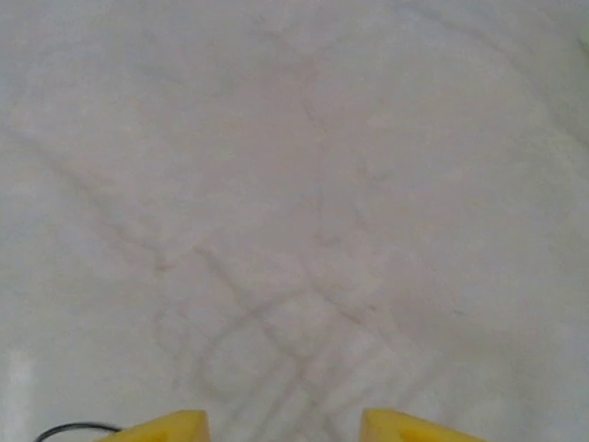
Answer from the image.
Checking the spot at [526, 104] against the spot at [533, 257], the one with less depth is the spot at [533, 257].
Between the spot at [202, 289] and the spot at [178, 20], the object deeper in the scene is the spot at [178, 20].
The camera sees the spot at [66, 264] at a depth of 226mm.
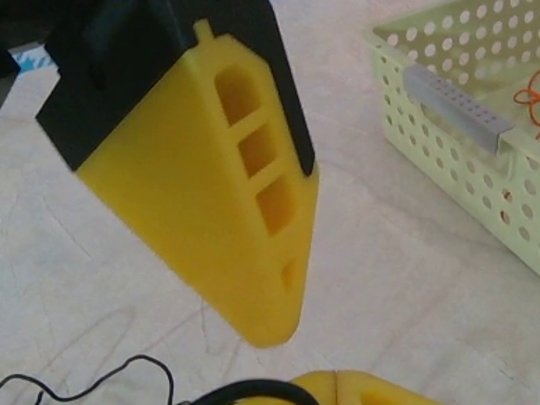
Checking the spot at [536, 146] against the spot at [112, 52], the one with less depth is the spot at [112, 52].
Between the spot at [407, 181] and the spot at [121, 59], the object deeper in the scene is the spot at [407, 181].
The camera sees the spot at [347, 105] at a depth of 433mm.
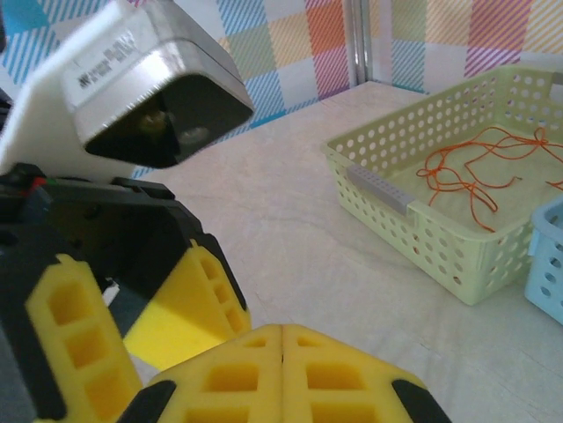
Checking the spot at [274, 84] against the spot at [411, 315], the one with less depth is the spot at [411, 315].
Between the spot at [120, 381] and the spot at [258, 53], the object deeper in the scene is the spot at [258, 53].
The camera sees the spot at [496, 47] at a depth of 512mm.
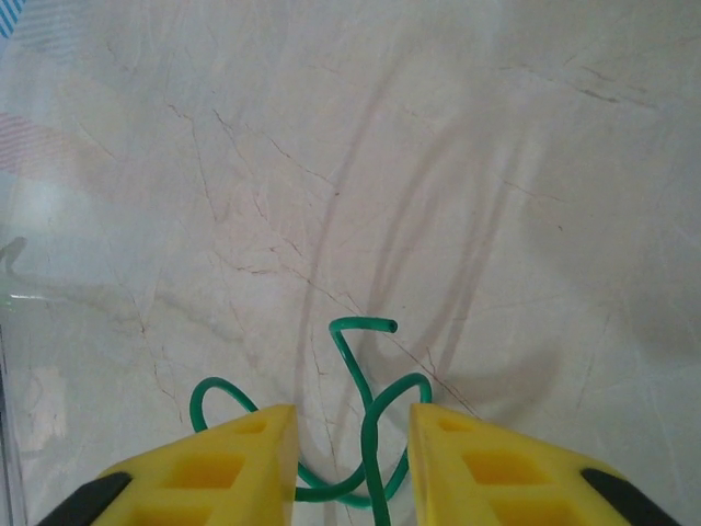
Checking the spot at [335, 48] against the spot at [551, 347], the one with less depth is the spot at [551, 347].
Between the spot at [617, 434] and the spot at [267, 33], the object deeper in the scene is the spot at [267, 33].
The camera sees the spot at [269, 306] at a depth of 154mm.
